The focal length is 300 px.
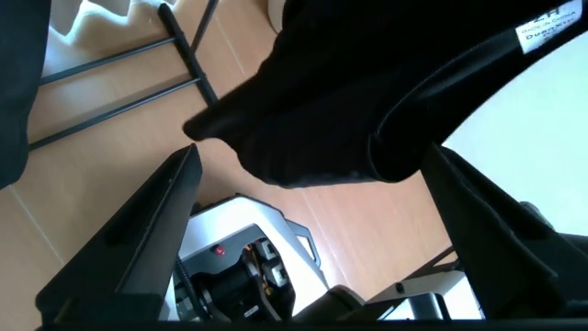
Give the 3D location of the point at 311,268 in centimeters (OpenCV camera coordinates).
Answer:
(6.7, 33.9, 99.8)

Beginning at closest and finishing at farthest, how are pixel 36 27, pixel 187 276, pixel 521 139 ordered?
pixel 36 27, pixel 187 276, pixel 521 139

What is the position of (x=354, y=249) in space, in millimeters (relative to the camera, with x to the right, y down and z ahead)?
(289, 388, 1393)

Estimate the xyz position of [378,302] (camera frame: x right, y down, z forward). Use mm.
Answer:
(112, 178, 388)

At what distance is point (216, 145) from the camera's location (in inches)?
44.76

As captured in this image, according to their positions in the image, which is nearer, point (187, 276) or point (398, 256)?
point (187, 276)

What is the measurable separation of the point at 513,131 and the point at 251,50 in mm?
1185

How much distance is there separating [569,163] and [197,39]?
1492 mm

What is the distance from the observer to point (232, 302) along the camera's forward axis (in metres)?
0.916

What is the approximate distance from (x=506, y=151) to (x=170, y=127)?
145.3 centimetres

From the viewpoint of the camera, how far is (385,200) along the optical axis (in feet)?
4.950

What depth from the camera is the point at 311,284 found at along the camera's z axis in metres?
1.002

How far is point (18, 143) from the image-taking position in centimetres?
37.2

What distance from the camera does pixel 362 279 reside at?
55.25 inches

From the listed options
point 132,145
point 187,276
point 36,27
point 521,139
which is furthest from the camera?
point 521,139

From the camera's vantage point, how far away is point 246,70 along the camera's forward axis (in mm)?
1218

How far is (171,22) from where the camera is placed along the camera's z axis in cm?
107.2

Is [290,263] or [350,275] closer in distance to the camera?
[290,263]

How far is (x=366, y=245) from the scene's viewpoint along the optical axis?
1.427 m

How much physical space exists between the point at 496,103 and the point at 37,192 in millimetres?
1747

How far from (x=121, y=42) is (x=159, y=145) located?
14.59 inches

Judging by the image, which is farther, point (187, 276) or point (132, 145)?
point (132, 145)

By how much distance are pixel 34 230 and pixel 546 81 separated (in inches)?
71.79
